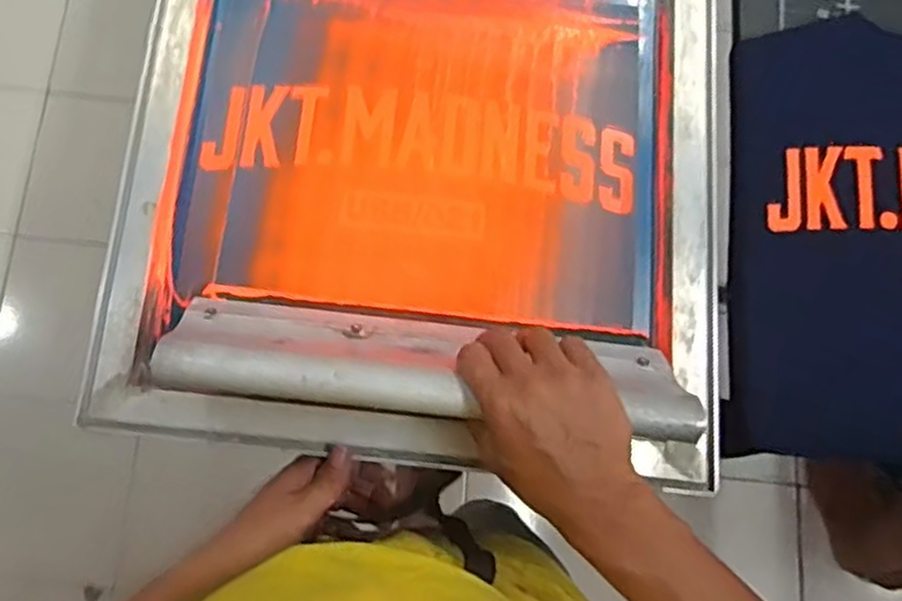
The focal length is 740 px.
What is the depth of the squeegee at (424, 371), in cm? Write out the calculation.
Endpoints: (155, 346), (703, 406)
Real size ≈ 37.3 cm
Size in pixels = sqrt((703 - 155)^2 + (406 - 346)^2) = 551 px
Distance from the camera = focal length * real size / size in pixels = 740 * 37.3 / 551 = 50.1 cm
